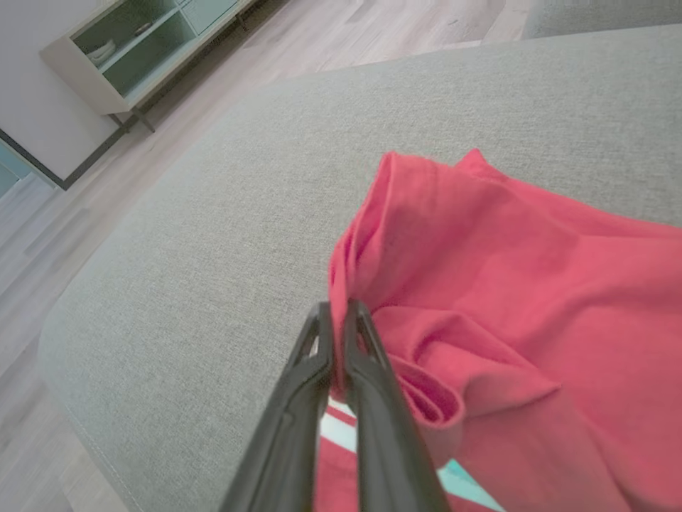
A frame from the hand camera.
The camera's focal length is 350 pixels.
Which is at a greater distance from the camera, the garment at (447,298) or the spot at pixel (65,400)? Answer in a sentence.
Comparing the spot at pixel (65,400) and the garment at (447,298), the more distant object is the spot at pixel (65,400).
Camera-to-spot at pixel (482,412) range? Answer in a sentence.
In camera coordinates, the spot at pixel (482,412) has a depth of 11.5 centimetres.
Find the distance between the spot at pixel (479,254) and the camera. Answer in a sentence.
From the lens, the spot at pixel (479,254) is about 14.4 centimetres away.
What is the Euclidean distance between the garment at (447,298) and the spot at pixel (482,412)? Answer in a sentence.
The distance from the garment at (447,298) to the spot at pixel (482,412) is 4.4 centimetres.
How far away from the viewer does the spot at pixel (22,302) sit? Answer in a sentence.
Relative to the camera, the spot at pixel (22,302) sits at a depth of 144.5 centimetres.
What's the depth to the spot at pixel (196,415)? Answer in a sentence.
The depth at the spot at pixel (196,415) is 21.8 centimetres.
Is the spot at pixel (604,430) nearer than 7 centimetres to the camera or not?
No.
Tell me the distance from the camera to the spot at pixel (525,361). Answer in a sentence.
The estimated depth of the spot at pixel (525,361) from the camera is 12.0 centimetres.
